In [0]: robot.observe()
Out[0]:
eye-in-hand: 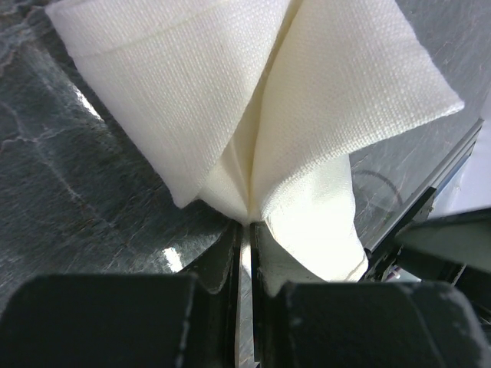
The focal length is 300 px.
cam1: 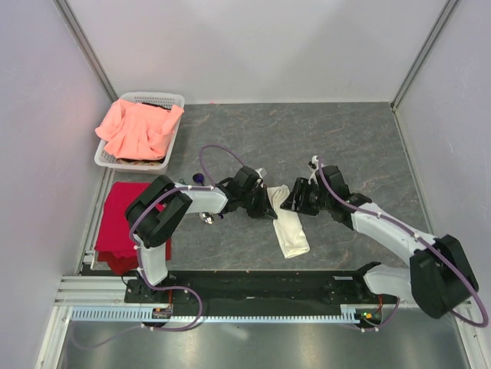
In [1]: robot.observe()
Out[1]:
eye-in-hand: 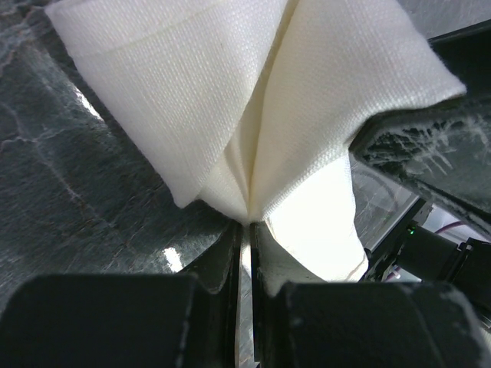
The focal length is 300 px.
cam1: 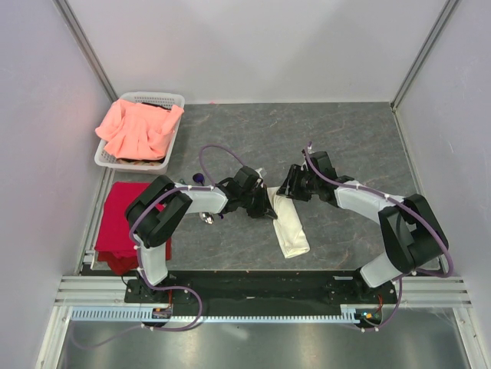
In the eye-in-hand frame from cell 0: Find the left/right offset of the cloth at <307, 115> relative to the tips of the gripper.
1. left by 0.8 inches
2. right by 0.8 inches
2
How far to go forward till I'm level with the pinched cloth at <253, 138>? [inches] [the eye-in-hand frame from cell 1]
0.4 inches.
